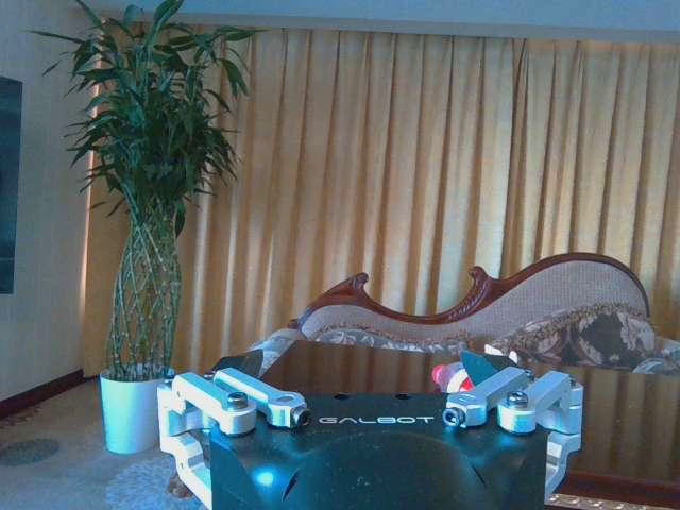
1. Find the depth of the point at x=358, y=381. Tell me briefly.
Roughly 2.2 feet from the viewpoint.
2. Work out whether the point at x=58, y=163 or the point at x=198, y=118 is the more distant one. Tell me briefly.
The point at x=58, y=163, it's more distant.
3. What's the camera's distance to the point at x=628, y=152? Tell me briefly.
About 8.2 feet.
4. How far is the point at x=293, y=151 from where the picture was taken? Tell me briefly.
I'd estimate 8.6 feet.
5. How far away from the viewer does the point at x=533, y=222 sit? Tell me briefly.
I'd estimate 8.3 feet.
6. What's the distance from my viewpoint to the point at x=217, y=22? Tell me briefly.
Close to 8.5 feet.
